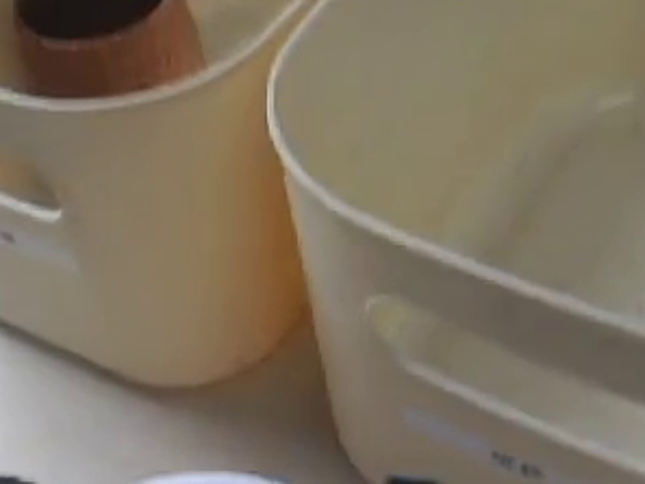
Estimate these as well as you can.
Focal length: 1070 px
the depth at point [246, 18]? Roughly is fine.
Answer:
21 inches
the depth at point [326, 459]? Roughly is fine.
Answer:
14 inches
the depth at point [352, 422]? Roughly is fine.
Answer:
13 inches
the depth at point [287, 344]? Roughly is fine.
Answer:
16 inches
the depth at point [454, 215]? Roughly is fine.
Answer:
17 inches
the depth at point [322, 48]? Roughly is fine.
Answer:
12 inches
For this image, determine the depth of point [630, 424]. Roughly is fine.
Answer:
14 inches
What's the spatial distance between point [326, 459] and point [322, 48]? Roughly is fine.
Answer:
6 inches
